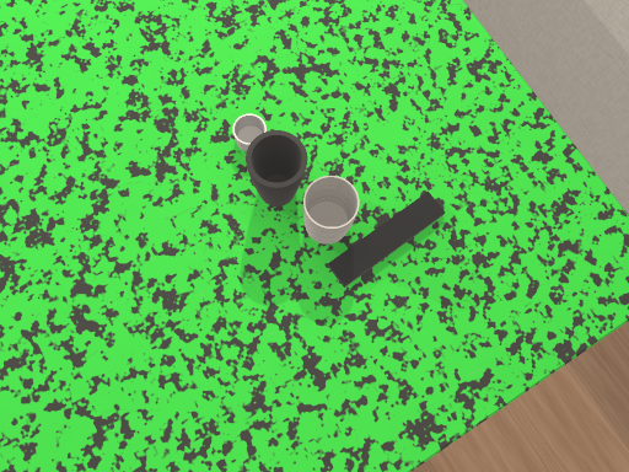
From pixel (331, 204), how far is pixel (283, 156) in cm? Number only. 6
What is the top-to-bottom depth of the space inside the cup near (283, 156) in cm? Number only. 7
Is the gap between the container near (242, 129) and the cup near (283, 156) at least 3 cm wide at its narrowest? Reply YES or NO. NO
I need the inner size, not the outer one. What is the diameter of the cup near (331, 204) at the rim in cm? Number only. 4
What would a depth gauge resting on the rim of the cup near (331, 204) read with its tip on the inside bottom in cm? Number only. 6
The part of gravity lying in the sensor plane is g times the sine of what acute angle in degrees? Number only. 16
